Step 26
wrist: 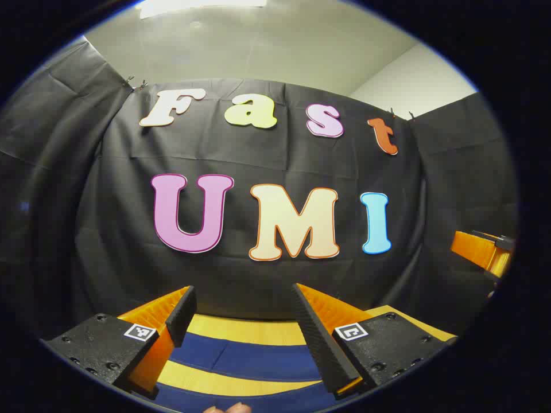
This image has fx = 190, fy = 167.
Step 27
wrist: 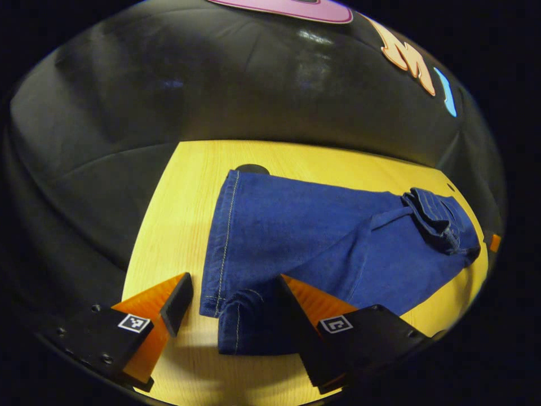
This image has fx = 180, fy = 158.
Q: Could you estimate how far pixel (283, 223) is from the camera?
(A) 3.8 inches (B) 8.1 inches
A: B
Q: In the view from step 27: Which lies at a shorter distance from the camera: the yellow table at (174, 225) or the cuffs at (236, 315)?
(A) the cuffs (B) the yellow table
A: A
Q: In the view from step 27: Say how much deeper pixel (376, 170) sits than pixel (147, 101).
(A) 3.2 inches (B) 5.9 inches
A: B
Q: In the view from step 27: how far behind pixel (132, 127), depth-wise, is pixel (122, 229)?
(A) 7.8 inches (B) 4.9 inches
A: B
